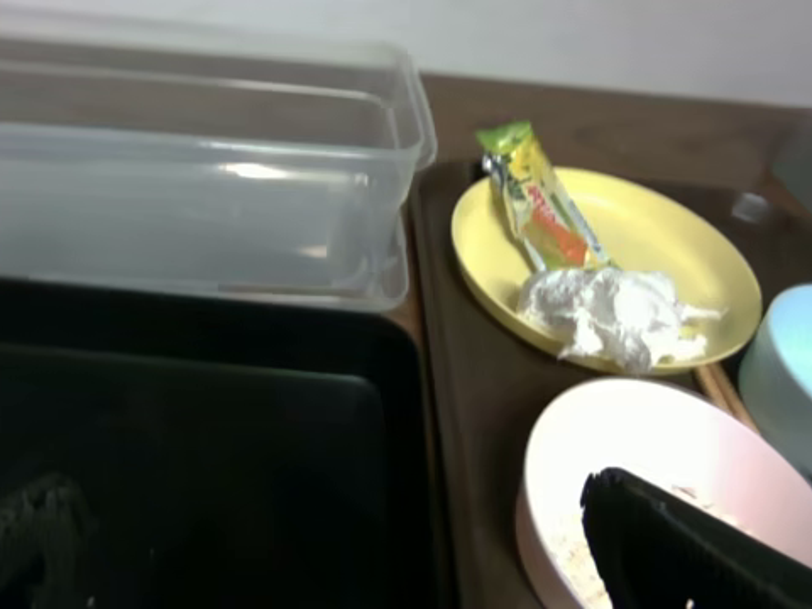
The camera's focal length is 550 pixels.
left or right of the jaws: the white tissue Hmm, right.
left or right to line up w/ the yellow plate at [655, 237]? Hmm, right.
distance from fingertips to the black tray at [222, 413]? The fingertips are 180 mm from the black tray at [222, 413].
Tool tip moves 100 mm along its heading. Still short of the white tissue afterwards? (yes/no) Yes
